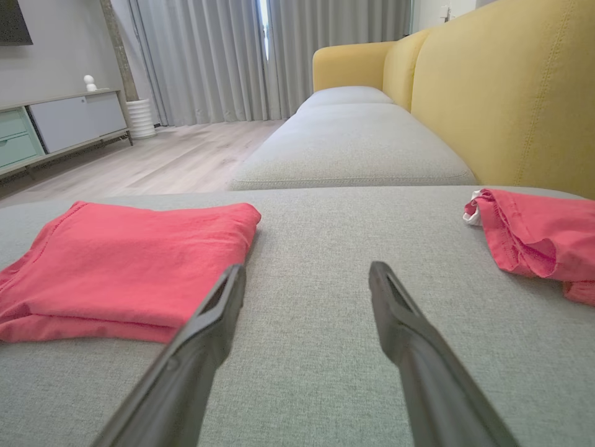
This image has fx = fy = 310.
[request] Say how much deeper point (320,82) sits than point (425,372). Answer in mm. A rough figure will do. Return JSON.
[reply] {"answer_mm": 2618}
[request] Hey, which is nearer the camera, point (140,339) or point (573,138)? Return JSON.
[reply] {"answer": "point (140,339)"}
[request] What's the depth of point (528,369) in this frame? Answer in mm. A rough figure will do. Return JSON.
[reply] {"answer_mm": 176}
